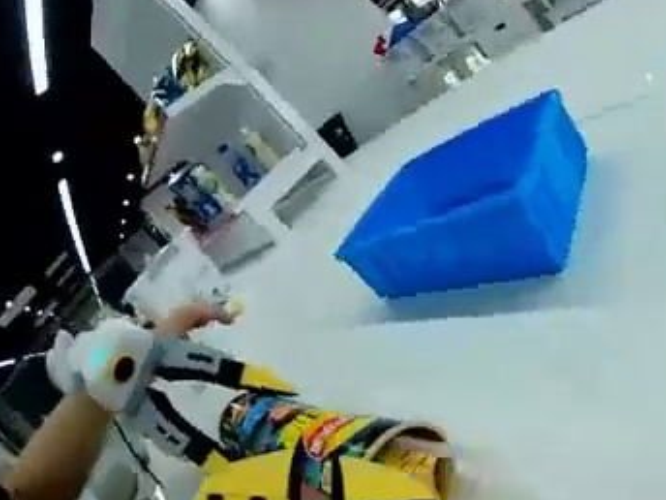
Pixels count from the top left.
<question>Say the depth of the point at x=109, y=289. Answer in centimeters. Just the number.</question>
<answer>600</answer>
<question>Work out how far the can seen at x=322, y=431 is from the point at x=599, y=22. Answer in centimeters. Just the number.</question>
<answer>85</answer>
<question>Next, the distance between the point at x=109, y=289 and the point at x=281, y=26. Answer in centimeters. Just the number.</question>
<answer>520</answer>
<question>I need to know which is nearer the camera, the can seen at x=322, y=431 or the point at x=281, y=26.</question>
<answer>can seen at x=322, y=431</answer>
